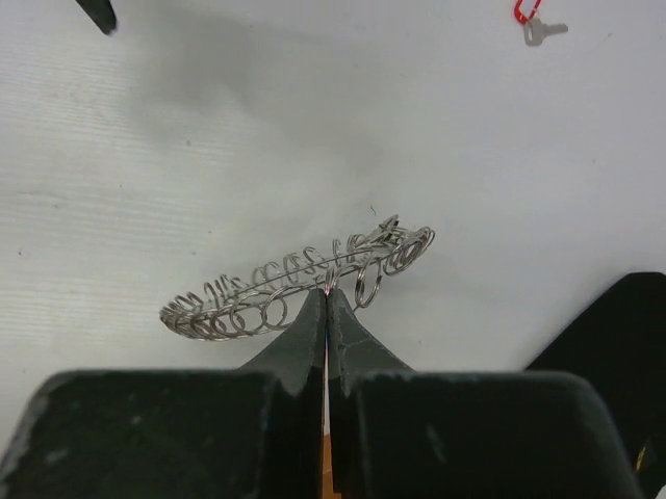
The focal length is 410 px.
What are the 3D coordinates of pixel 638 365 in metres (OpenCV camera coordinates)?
(0.304, 0.114, 0.400)

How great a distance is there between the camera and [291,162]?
1.088ft

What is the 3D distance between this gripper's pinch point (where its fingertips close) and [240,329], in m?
0.195

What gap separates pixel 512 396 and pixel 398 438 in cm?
1.0

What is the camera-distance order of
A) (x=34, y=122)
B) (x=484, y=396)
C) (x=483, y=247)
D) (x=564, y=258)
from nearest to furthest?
(x=484, y=396), (x=34, y=122), (x=483, y=247), (x=564, y=258)

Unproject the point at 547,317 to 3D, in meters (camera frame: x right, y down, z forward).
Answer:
(0.215, 0.067, 0.404)

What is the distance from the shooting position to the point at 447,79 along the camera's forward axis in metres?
0.367

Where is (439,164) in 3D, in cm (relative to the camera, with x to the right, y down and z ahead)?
(9.7, -7.8, 36.7)

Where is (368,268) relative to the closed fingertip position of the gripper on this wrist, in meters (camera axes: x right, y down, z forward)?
(0.033, -0.001, 0.205)

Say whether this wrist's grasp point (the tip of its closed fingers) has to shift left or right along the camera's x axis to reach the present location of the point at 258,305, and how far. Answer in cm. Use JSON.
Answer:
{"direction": "left", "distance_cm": 5.8}

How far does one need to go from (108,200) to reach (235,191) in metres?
0.092

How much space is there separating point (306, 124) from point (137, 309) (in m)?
0.196

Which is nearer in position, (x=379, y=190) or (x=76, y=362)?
(x=76, y=362)

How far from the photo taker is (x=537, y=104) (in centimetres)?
39.3

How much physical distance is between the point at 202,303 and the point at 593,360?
1.195 ft

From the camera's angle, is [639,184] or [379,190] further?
[639,184]

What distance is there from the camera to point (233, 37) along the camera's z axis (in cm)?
31.7

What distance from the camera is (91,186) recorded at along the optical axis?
0.293 m

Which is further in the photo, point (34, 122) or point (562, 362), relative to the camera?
point (562, 362)

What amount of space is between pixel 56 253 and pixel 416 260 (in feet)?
0.929

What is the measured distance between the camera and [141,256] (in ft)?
0.996

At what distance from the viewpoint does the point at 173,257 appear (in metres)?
0.310

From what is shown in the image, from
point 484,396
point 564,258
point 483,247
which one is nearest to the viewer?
point 484,396

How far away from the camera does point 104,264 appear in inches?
11.71

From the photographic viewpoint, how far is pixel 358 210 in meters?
0.348

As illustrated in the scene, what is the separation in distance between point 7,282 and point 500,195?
1.336ft

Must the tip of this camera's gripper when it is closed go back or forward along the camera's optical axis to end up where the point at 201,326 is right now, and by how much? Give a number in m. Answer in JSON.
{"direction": "forward", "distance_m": 0.166}
